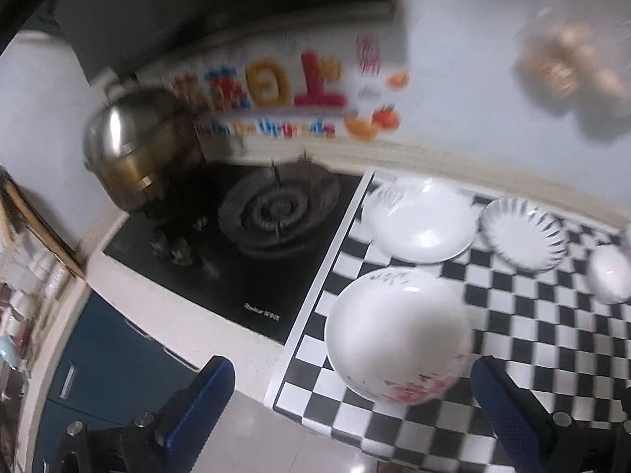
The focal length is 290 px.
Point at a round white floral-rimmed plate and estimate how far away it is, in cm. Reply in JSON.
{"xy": [399, 334], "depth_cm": 45.7}
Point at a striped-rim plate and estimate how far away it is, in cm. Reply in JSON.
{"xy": [523, 233], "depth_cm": 53.5}
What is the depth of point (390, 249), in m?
0.54
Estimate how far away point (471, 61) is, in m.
0.40
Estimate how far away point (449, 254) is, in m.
0.52
